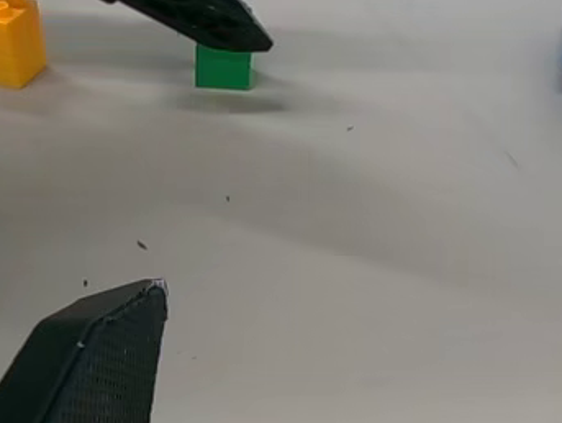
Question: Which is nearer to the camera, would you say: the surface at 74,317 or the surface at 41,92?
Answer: the surface at 74,317

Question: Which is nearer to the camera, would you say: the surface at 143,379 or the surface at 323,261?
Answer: the surface at 143,379

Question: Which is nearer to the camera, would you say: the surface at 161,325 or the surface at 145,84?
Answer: the surface at 161,325

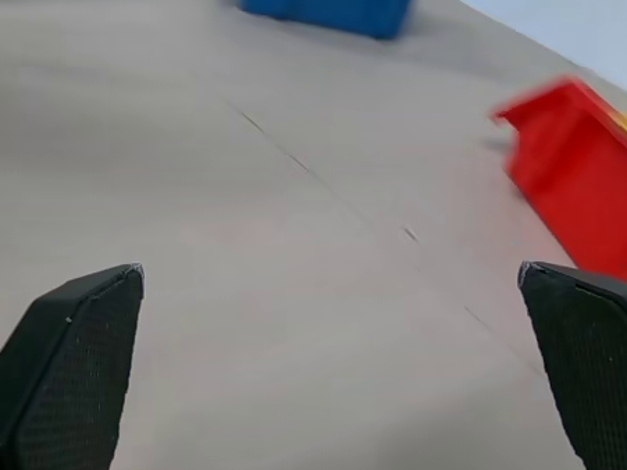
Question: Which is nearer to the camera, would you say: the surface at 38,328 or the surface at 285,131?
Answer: the surface at 38,328

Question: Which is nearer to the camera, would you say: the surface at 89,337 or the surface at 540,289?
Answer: the surface at 89,337

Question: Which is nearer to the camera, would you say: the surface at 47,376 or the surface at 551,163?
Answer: the surface at 47,376

